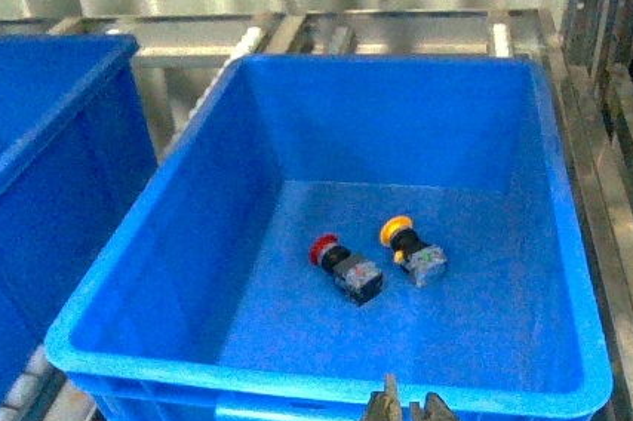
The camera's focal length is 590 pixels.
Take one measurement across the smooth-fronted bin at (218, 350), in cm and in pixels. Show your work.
Real size ≈ 32.5 cm
Edge pixels: (99, 259), (591, 290)
Apparent size = √((591 − 99)² + (290 − 259)²) = 493 px
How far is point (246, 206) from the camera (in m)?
0.656
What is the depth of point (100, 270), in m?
0.404
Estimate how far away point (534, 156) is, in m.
0.547
